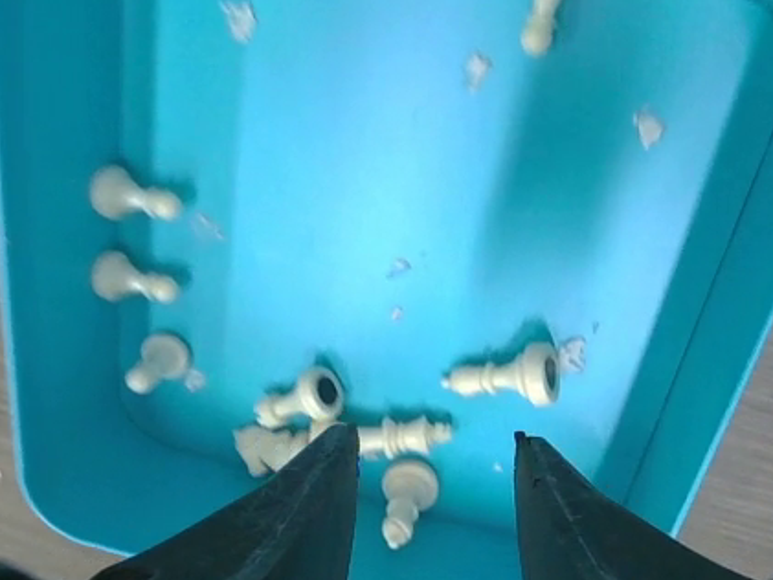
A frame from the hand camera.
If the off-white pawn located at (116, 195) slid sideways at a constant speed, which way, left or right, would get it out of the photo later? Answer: right
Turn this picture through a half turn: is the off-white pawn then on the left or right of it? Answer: right
